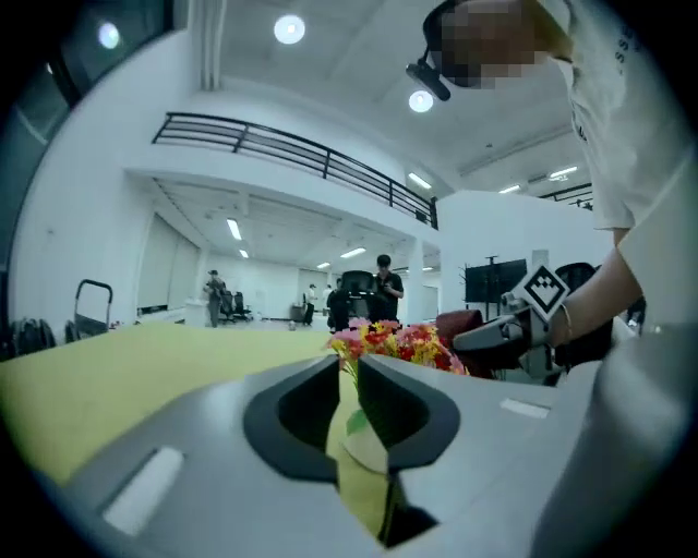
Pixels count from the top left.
straight-line distance point column 254, row 186 to point column 333, row 155 (m)	1.72
camera range to point column 254, row 186 (m)	1.96
camera-to-point column 404, row 222 distance (m)	3.22
point column 263, row 146 z distance from camera (m)	2.11
sensor-to-point column 272, row 146 distance (m)	2.13
